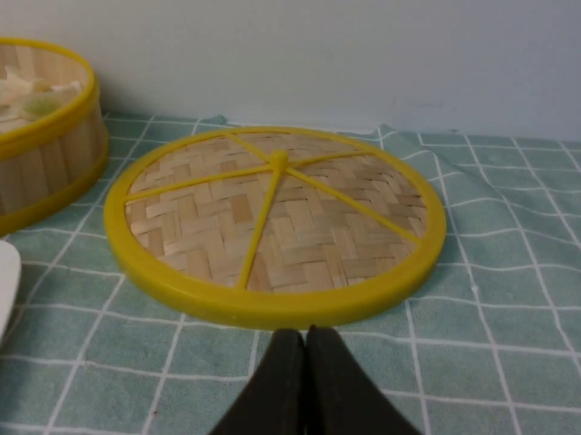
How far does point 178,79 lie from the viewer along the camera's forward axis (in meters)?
0.559

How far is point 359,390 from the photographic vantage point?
0.286 ft

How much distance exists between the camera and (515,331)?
0.332m

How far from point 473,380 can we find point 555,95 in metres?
0.360

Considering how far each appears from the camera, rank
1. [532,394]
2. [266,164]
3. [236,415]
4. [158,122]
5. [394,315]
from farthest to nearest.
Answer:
1. [158,122]
2. [266,164]
3. [394,315]
4. [532,394]
5. [236,415]

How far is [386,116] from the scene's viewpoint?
57.1 centimetres

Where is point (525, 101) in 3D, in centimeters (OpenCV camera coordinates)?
(23.3, -11.6, 55.1)

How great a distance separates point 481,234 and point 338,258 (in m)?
0.132

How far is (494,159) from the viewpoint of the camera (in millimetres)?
530

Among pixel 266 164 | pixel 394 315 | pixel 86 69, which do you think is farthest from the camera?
pixel 86 69

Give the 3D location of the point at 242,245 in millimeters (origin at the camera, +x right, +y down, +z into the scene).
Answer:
(-31, 18, 352)

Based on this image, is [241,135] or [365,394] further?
[241,135]

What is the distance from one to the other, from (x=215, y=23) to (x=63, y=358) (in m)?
0.348

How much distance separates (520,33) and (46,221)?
441 mm

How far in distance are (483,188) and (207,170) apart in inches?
9.07

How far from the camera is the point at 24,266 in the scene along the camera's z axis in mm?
361

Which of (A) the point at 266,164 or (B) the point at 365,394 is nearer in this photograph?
(B) the point at 365,394

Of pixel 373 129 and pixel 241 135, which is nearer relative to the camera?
pixel 241 135

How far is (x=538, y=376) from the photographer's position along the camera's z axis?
30.5 centimetres

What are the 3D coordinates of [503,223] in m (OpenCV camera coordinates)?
(0.163, 0.005, 0.422)

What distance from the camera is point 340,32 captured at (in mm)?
522

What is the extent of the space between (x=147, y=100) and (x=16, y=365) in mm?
347

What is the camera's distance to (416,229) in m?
0.384
